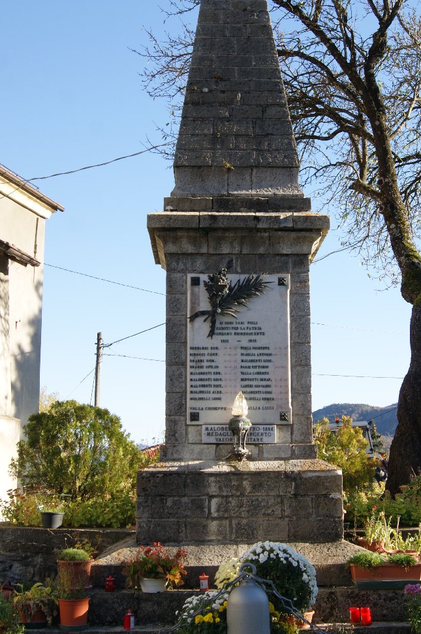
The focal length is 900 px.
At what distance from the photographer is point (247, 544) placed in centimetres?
799

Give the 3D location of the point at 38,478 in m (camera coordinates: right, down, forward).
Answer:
(-2.11, 1.97, 11.20)

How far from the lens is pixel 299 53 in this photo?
15.6m

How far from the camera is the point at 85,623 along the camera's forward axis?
7.32m

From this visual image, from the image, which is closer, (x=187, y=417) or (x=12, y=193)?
(x=187, y=417)

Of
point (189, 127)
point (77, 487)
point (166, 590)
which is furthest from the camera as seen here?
point (77, 487)

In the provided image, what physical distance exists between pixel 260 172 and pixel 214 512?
3378mm

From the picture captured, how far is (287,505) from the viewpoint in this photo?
809 cm

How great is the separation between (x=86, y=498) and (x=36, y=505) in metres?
0.98

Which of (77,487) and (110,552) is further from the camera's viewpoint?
(77,487)

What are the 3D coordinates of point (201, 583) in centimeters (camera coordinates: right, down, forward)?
(-7, 214, 734)

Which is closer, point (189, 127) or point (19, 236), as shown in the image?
point (189, 127)

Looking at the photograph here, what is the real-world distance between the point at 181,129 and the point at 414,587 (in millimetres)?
4960

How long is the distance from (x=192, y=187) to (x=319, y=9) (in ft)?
24.8

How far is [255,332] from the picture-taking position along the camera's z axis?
337 inches

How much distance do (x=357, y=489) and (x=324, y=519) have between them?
3.86 meters

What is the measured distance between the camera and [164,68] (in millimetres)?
16125

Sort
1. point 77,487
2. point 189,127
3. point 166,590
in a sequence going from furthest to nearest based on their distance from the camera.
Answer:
point 77,487 > point 189,127 > point 166,590

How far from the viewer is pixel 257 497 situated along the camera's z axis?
8.11m

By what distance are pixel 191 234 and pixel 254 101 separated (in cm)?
165

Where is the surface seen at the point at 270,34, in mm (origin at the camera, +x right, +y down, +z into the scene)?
(641, -3014, 9484)

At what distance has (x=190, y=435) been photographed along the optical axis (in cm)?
842

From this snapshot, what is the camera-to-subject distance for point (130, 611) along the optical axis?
290 inches
